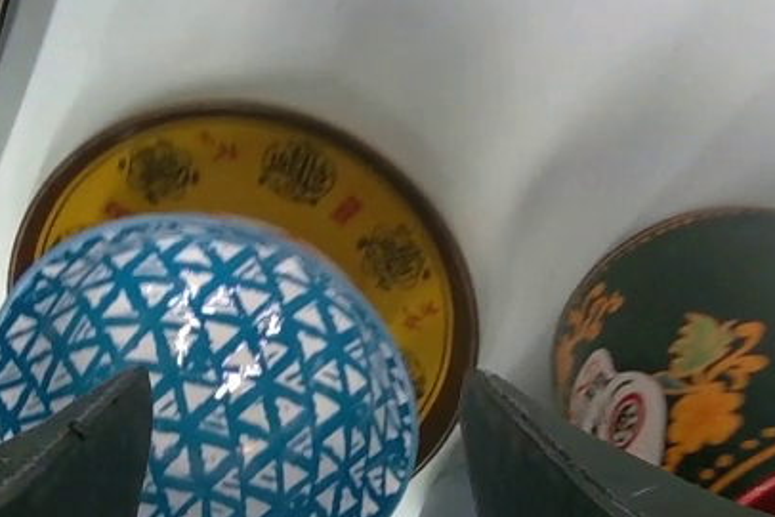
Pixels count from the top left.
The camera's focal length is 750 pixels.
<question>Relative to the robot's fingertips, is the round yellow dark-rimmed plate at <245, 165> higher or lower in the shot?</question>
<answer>higher</answer>
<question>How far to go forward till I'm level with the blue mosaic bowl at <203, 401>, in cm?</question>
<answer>4.6</answer>
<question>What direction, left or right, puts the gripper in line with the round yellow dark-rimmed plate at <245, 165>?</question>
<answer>left</answer>
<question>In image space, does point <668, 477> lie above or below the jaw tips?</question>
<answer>below</answer>
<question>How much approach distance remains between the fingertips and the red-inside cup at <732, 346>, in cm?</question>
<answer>1.1</answer>
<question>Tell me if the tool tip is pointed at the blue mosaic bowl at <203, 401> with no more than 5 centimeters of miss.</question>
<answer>no</answer>
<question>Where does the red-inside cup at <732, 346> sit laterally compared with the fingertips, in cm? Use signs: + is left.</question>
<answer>-9.2</answer>
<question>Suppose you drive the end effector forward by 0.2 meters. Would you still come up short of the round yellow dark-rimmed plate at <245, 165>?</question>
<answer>no</answer>
